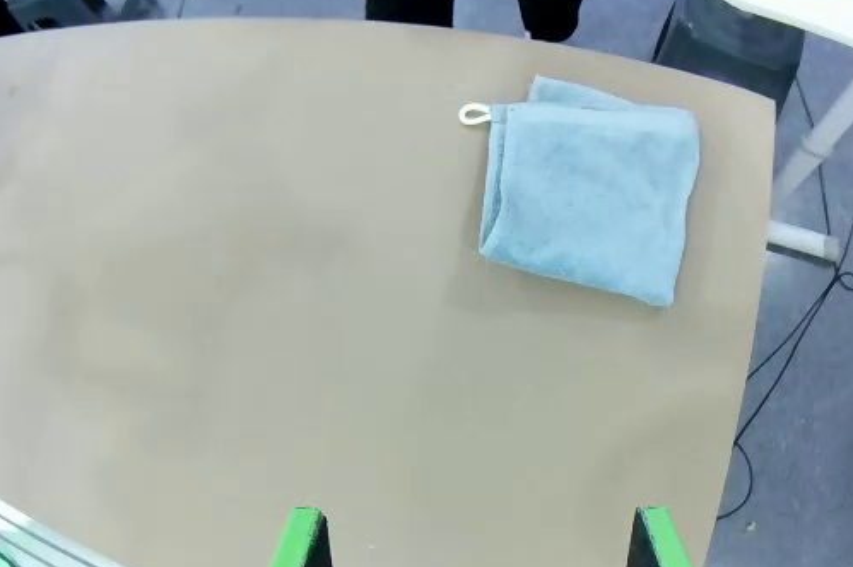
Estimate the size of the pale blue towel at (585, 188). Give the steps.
True size ≈ 17.3 cm
Endpoints: (487, 169), (685, 208)
Size in pixels = √((685 − 487)² + (208 − 169)²) = 202 px
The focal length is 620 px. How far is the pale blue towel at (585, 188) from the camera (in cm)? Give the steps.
Distance from the camera = focal length × true size / size in pixels = 620 × 17.3 / 202 = 53.1 cm
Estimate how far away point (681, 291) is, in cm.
50.1
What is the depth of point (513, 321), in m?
0.514
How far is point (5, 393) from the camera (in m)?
0.567
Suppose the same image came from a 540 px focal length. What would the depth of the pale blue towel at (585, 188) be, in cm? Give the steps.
Distance from the camera = focal length × true size / size in pixels = 540 × 17.3 / 202 = 46.2 cm
